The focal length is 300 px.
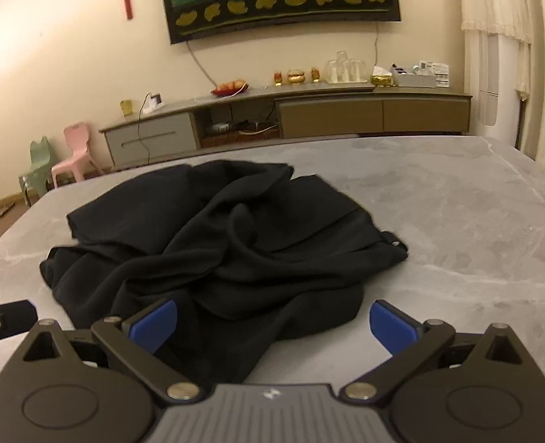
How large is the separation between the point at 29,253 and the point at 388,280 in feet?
1.930

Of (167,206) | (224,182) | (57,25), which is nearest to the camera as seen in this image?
(167,206)

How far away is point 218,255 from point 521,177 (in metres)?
0.544

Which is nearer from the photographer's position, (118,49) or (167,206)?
(167,206)

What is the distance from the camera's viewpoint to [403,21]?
1.522 metres

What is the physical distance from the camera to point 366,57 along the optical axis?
1.687 meters

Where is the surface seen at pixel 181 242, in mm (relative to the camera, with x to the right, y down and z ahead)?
(-75, 17, 239)

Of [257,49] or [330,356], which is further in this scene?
[257,49]

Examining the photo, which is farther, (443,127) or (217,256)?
(443,127)

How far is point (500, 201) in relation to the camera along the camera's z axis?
0.349 m

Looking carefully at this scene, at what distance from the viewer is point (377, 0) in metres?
1.386

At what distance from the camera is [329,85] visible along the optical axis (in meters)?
1.587

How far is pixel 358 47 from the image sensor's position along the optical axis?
5.427 feet

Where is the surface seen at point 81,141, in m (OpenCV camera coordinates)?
(-1.518, -0.650, 1.965)

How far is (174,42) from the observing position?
156.8 cm

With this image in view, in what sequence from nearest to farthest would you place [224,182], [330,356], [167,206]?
1. [330,356]
2. [167,206]
3. [224,182]

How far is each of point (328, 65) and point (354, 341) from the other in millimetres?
1814

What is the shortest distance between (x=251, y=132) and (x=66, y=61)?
1631mm

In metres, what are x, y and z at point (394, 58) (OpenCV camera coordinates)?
(0.817, -1.102, 1.678)

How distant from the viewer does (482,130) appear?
1524mm

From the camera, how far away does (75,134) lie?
1937 millimetres

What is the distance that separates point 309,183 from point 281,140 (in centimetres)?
139.7

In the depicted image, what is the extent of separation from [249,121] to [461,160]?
4.998ft
